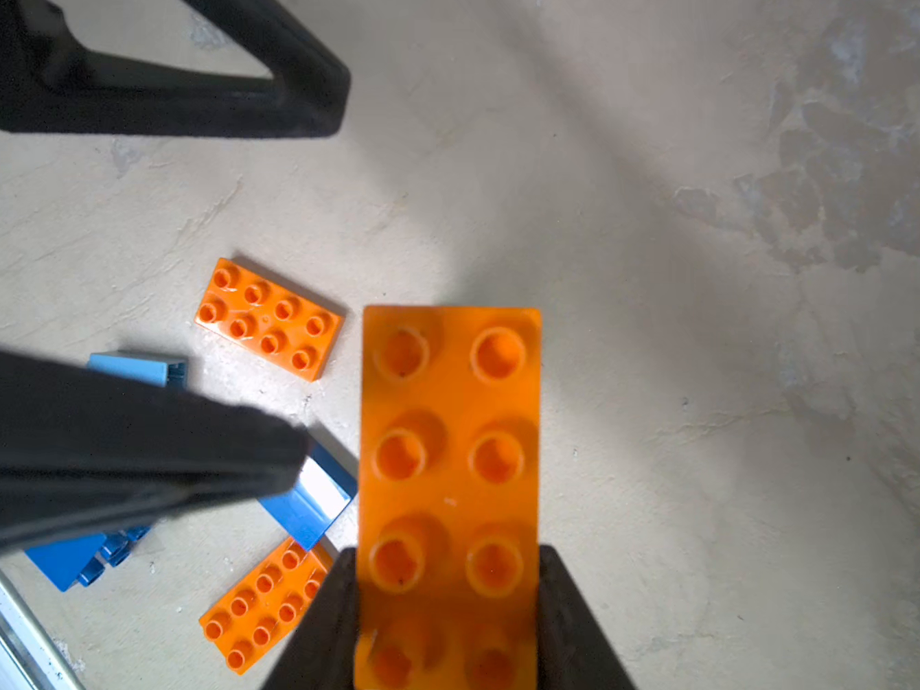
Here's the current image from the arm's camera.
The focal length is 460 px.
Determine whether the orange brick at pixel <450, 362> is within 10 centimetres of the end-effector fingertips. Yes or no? Yes
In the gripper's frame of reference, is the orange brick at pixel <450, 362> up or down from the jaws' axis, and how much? 4.2 centimetres up
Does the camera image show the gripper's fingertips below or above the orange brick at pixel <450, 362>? Below
